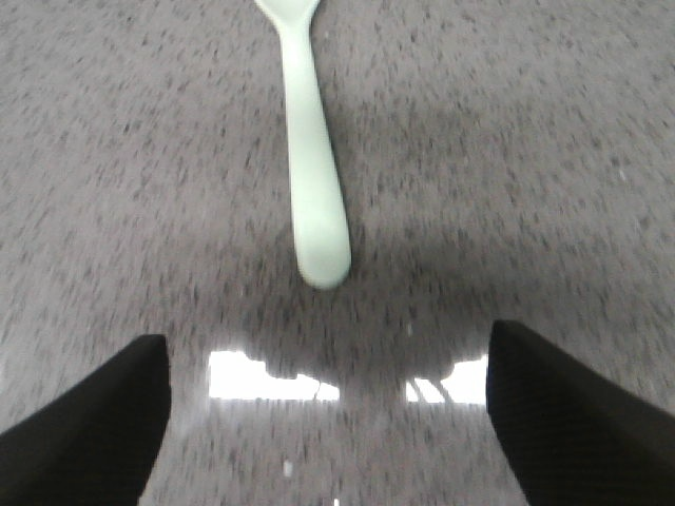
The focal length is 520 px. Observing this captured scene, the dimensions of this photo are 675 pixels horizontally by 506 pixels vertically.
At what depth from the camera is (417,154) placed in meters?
0.22

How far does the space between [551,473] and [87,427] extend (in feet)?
0.26

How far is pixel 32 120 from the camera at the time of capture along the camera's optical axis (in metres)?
0.23

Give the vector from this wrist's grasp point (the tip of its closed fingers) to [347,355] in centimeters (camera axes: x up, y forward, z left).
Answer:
(-2.1, 9.2, -0.8)

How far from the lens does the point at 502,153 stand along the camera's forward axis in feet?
0.70

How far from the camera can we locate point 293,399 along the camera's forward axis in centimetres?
21.2

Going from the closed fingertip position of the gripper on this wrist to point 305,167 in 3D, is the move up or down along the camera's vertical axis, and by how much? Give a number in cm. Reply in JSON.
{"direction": "up", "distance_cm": 5.6}

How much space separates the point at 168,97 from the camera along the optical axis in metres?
0.23

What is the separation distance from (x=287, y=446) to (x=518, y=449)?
12.5cm

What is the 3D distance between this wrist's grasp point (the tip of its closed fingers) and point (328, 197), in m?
0.10

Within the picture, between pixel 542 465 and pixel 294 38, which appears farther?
pixel 294 38

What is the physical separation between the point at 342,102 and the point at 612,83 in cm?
11.0

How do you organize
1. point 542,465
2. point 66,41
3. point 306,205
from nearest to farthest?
point 542,465 < point 306,205 < point 66,41

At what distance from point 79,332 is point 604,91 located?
0.782 feet

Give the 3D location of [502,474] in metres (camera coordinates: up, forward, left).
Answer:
(-0.095, 0.204, -0.068)

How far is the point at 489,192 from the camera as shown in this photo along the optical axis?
21.4 centimetres

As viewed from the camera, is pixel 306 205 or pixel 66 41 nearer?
pixel 306 205

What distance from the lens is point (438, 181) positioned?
0.21 meters

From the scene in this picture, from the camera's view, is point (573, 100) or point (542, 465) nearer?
point (542, 465)

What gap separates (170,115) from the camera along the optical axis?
0.742ft

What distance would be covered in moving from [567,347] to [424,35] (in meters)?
0.14

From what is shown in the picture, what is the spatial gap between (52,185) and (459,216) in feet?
0.57

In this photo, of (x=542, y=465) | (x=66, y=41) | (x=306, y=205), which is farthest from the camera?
(x=66, y=41)

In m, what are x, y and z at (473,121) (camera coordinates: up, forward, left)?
(0.045, 0.217, -0.060)

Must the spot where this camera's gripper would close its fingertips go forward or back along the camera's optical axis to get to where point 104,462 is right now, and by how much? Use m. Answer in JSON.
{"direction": "back", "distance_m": 0.031}

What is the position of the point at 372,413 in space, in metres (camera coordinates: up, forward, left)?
(-0.073, 0.210, -0.018)

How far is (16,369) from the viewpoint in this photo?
0.726ft
